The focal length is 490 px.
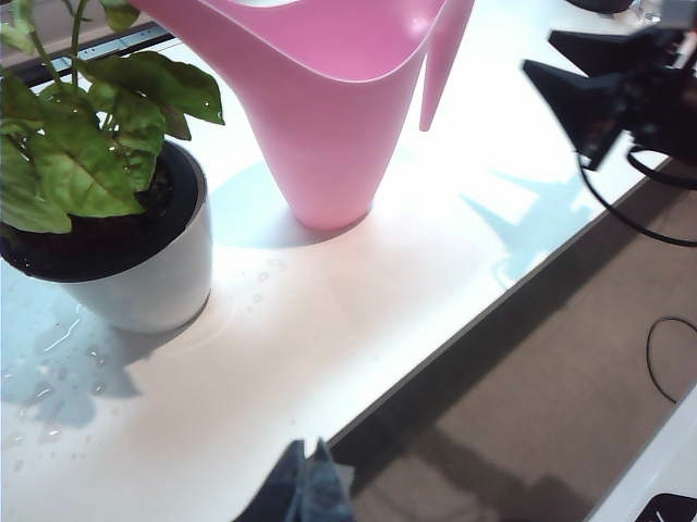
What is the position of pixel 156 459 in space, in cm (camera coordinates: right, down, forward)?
(-14.7, 14.4, 36.2)

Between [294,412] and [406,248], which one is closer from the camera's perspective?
[294,412]

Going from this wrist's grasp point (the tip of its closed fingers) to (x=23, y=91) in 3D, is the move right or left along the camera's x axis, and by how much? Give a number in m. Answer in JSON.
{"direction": "left", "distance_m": 0.154}

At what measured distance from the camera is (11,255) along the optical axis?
30.8cm

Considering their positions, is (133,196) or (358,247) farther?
(358,247)

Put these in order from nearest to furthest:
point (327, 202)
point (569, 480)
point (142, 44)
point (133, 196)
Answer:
point (133, 196), point (327, 202), point (142, 44), point (569, 480)

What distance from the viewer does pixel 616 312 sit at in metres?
1.298

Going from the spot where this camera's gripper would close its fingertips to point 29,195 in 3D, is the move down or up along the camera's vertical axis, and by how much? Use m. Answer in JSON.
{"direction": "up", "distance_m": 0.067}

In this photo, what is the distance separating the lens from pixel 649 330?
1.273 metres

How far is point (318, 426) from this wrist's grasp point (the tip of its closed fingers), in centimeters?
30.2

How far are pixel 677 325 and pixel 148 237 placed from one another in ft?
4.525

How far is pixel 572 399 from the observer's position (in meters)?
1.147

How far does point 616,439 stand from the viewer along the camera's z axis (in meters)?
1.099

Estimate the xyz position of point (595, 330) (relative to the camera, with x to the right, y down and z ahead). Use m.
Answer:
(0.602, 0.172, 1.261)

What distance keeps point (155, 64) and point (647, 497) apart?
42.2cm

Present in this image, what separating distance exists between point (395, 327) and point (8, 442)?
1.014 feet

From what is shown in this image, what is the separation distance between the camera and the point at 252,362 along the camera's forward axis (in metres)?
0.410

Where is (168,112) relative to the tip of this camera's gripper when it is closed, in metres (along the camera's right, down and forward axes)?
(-0.101, -0.125, 0.194)

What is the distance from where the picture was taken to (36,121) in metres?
0.241

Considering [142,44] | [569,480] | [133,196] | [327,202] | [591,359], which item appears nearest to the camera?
[133,196]

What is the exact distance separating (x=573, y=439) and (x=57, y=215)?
1136 millimetres

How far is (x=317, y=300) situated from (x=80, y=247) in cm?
19.9

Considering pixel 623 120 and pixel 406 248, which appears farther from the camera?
pixel 406 248

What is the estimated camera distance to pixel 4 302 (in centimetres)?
43.0

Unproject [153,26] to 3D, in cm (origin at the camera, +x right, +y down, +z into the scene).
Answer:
(-28.6, -33.0, 69.5)

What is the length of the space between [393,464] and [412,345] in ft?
2.308

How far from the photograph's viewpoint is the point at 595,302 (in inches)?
51.64
